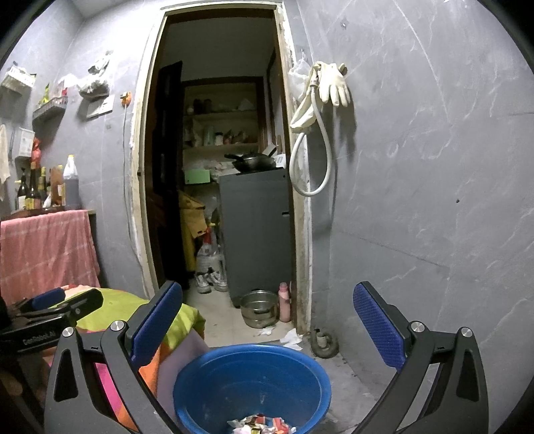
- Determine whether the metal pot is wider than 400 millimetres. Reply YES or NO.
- NO
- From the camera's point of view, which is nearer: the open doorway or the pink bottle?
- the pink bottle
